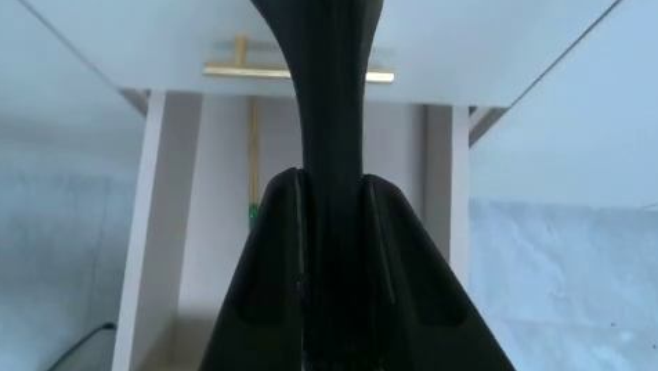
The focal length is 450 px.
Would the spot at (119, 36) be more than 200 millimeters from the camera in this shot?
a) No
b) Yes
b)
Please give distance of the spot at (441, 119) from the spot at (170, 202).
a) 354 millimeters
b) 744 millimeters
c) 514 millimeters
a)
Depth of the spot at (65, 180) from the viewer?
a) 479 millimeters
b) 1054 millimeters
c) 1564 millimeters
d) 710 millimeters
b)
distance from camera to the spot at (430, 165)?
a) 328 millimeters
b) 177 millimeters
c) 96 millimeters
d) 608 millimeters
d)
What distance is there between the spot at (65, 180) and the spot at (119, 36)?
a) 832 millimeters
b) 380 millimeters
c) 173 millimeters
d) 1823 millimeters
a)
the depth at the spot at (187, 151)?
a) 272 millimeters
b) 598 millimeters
b)
